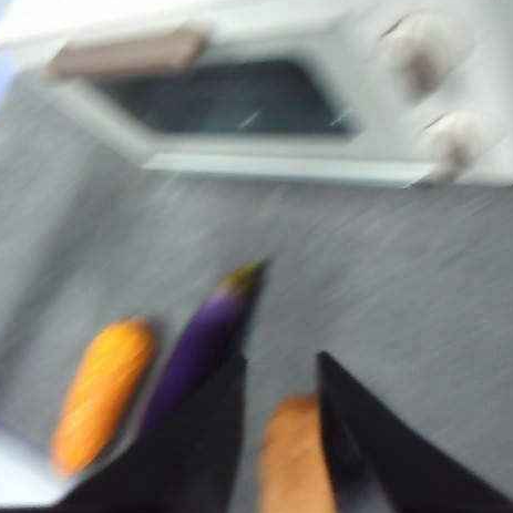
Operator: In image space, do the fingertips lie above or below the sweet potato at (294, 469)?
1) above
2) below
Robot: 1
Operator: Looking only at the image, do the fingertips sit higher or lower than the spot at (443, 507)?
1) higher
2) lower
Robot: 1
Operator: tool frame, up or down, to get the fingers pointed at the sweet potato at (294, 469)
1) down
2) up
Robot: 1
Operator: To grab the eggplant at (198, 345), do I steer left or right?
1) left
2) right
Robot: 1
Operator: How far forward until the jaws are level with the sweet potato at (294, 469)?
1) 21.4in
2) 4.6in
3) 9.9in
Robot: 2
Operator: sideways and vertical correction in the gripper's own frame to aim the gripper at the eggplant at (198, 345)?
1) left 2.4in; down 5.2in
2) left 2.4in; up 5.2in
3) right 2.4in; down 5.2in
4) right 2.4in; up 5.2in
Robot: 1
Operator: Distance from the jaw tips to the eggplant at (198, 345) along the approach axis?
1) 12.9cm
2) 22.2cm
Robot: 2
